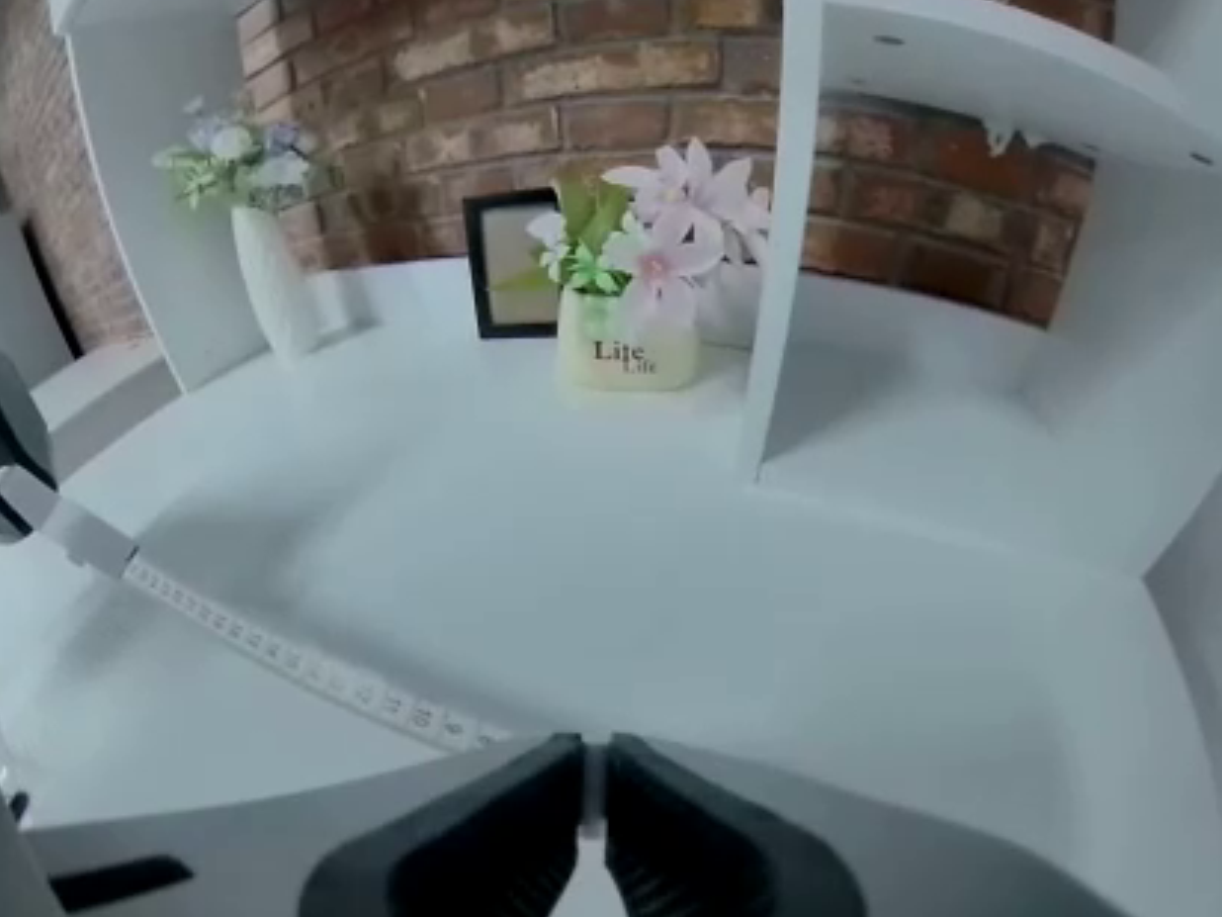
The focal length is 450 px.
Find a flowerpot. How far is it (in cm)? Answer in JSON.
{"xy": [600, 354], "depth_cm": 33.9}
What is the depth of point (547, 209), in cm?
38.2
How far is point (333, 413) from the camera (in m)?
0.365
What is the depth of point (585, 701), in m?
0.169
